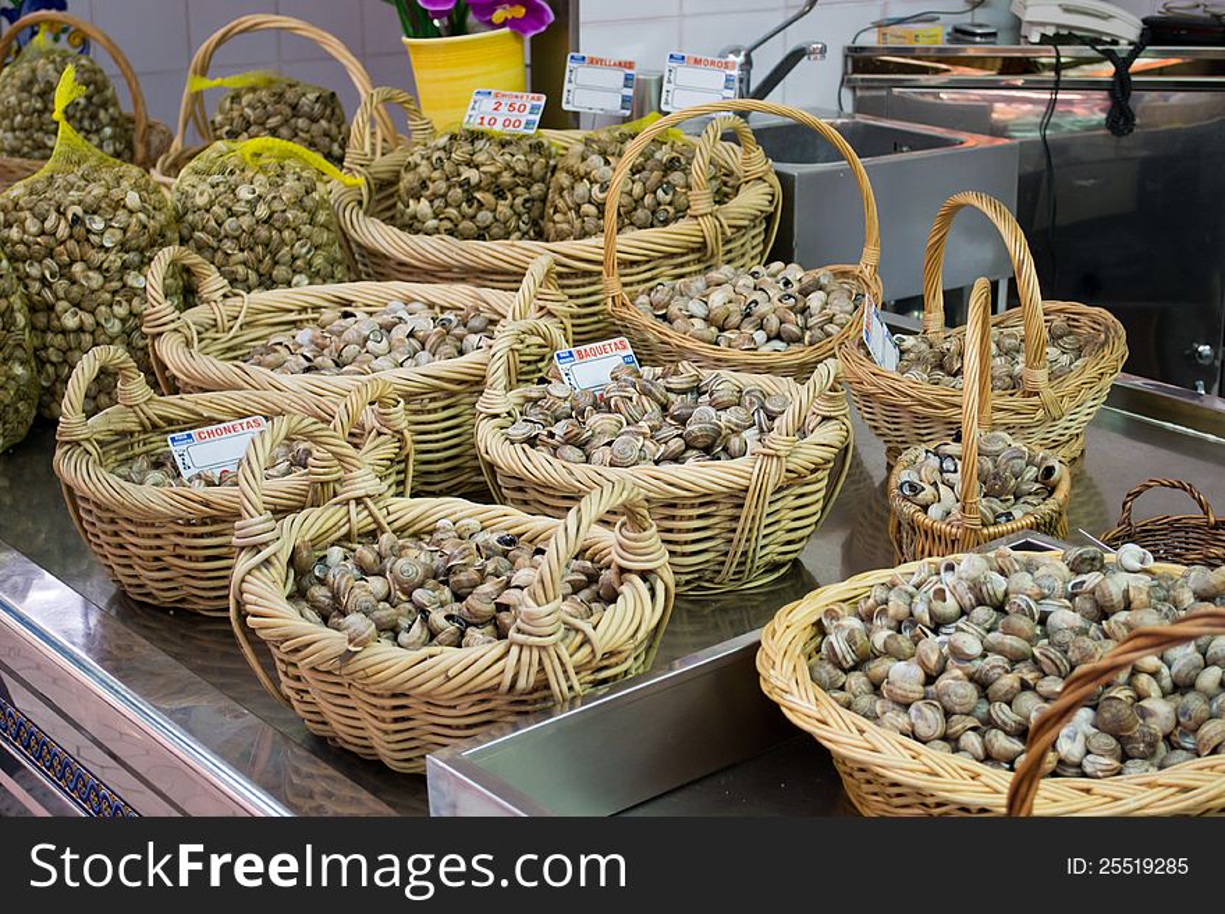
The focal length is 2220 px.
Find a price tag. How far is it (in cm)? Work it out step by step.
Position in the image: (213, 445)
Opposite edges: (174, 461), (266, 425)
Span in the image = √((266 - 174)² + (461 - 425)²) = 99 px
Physical span ≈ 8.8 cm
Distance from the camera = focal length · physical span / span in the image = 2220 · 8.8 / 99 = 197.3 cm
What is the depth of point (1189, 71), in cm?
329.9
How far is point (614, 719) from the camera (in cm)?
168.0
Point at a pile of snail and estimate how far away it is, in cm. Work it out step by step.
Position in the image: (437, 586)
Opposite edges: (295, 589), (615, 583)
Span in the image = √((615 - 295)² + (589 - 583)²) = 320 px
Physical span ≈ 25.1 cm
Distance from the camera = focal length · physical span / span in the image = 2220 · 25.1 / 320 = 174.1 cm
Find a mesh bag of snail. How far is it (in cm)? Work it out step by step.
Position in the image: (262, 214)
Opposite edges: (181, 173), (347, 262)
Span in the image = √((347 - 181)² + (262 - 173)²) = 188 px
Physical span ≈ 19.9 cm
Distance from the camera = focal length · physical span / span in the image = 2220 · 19.9 / 188 = 235.0 cm
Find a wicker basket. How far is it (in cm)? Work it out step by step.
Position in the image: (575, 260)
Opposite edges: (337, 219), (776, 227)
Span in the image = √((776 - 337)² + (227 - 219)²) = 439 px
Physical span ≈ 46.6 cm
Distance from the camera = focal length · physical span / span in the image = 2220 · 46.6 / 439 = 235.7 cm
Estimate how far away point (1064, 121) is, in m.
3.42
